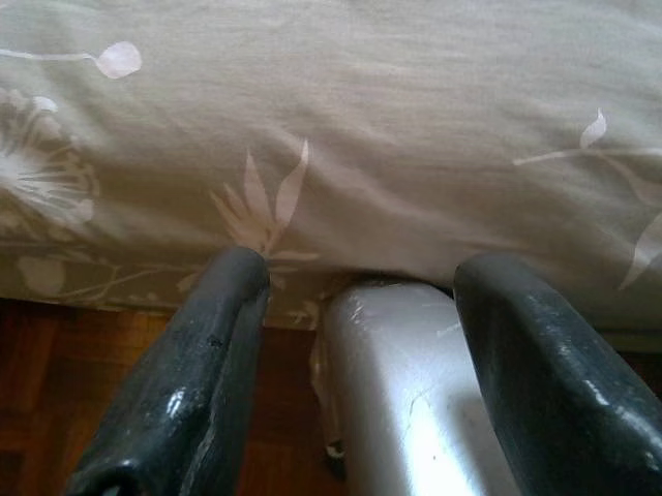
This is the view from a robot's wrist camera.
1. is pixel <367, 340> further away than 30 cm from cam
no
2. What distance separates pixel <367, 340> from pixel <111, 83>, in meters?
0.167 m
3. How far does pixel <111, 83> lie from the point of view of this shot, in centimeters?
19.5 cm
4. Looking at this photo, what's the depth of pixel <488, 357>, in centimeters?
8.3 cm
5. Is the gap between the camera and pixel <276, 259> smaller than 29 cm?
yes
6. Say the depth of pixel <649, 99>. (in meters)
0.190 m
